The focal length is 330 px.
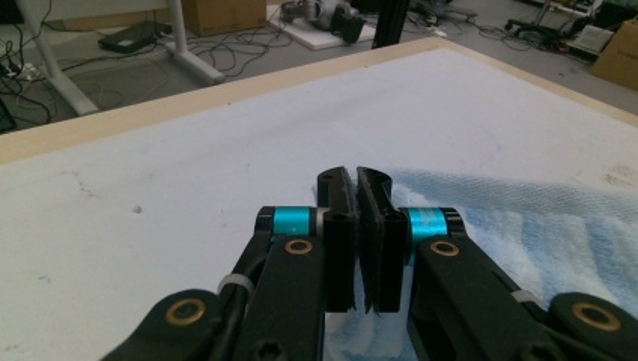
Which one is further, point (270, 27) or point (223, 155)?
point (270, 27)

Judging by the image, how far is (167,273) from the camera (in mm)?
185

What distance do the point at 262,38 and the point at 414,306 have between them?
7.875 ft

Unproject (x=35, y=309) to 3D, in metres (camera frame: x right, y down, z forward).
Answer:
(-0.142, 0.064, 0.162)

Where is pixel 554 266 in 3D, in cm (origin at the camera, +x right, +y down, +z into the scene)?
(14.9, 5.5, 20.6)

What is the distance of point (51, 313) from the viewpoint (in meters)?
0.161

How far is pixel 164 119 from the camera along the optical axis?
0.296 m

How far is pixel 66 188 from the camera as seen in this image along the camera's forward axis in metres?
0.221

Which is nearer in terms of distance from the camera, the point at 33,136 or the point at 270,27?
the point at 33,136

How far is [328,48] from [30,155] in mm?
2163

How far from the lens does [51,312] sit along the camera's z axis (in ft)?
0.531

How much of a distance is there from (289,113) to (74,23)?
2275 millimetres

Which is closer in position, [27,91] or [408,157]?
[408,157]

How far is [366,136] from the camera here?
313 millimetres

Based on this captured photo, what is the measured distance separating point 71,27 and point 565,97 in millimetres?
2452

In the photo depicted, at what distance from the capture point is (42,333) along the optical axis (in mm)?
154

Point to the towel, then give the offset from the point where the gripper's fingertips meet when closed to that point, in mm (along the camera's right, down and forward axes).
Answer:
[528, 218], offset (136, 19, 112)

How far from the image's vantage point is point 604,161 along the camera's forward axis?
0.332 m
